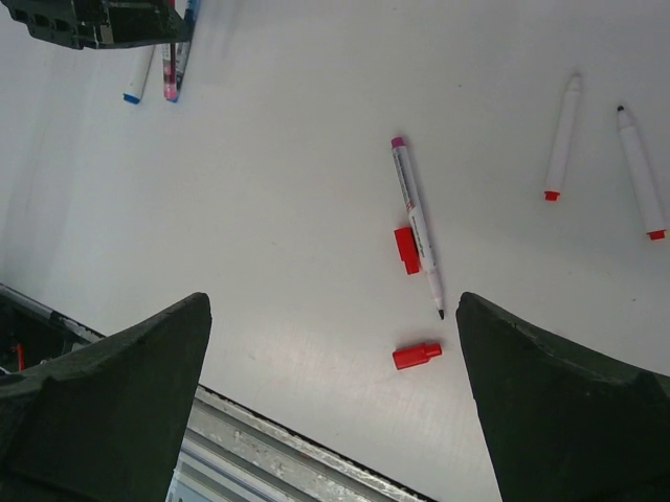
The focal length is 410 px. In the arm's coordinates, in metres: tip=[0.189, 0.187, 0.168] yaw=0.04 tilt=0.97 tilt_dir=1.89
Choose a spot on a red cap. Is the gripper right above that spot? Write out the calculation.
Red cap: pixel (417, 355)
Where the gripper would land: (414, 278)
Error right in the image ~ 0.005 m
Error up in the image ~ -0.053 m
Image right, in the arm's axes = (cos(yaw), sin(yaw)) = (cos(0.04), sin(0.04)) = (0.999, 0.040)
Image up, in the arm's axes = (-sin(yaw), cos(yaw)) = (-0.040, 0.999)
Move = error right * image right + error up * image up = 0.005 * (0.999, 0.040) + (-0.053) * (-0.040, 0.999) = (0.007, -0.053) m
Goal = tip + move = (0.189, 0.187) + (0.007, -0.053) = (0.196, 0.134) m
Distance to move = sqrt(0.007**2 + (-0.053)**2) = 0.053 m
Lined up (within 0.02 m)? 0.053 >= 0.02, so no
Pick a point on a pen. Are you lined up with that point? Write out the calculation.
Pen: pixel (405, 177)
Where the gripper would land: (414, 278)
Error right in the image ~ -0.005 m
Error up in the image ~ 0.074 m
Image right, in the arm's axes = (cos(yaw), sin(yaw)) = (cos(0.04), sin(0.04)) = (0.999, 0.040)
Image up, in the arm's axes = (-sin(yaw), cos(yaw)) = (-0.040, 0.999)
Move = error right * image right + error up * image up = -0.005 * (0.999, 0.040) + 0.074 * (-0.040, 0.999) = (-0.008, 0.074) m
Goal = tip + move = (0.189, 0.187) + (-0.008, 0.074) = (0.181, 0.261) m
Distance to move = sqrt((-0.008)**2 + 0.074**2) = 0.074 m
Lined up (within 0.02 m)? 0.074 >= 0.02, so no
